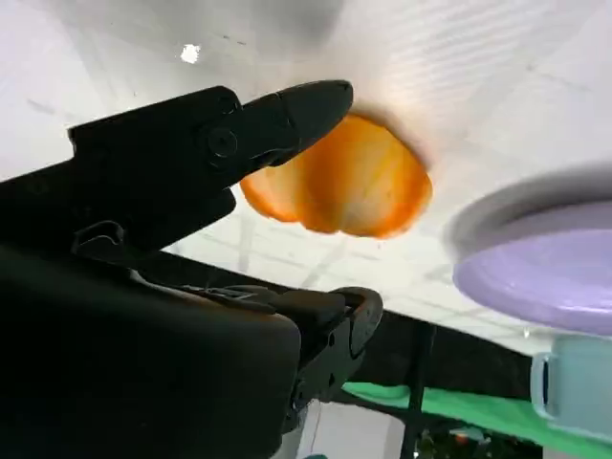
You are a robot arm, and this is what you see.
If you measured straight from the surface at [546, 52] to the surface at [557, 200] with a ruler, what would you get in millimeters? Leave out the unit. 101
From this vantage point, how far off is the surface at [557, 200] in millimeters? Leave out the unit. 200
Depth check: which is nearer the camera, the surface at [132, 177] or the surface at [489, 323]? surface at [132, 177]
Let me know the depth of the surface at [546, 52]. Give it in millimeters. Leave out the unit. 126
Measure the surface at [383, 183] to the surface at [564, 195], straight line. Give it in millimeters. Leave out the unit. 101
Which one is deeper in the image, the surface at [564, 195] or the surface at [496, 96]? surface at [564, 195]
